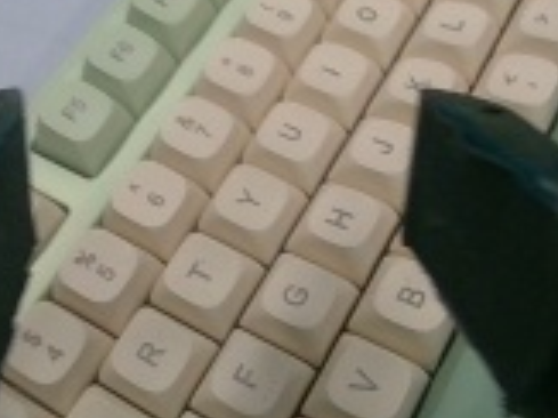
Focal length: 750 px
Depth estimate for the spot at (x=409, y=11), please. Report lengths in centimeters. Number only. 18.2
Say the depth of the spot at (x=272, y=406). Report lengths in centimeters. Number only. 13.5
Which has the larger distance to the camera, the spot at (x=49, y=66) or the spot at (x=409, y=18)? spot at (x=49, y=66)
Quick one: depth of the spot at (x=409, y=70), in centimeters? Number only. 17.1
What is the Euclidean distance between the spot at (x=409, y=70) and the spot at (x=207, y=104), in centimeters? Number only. 4.6
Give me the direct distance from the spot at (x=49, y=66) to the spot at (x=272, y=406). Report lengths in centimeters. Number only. 14.0
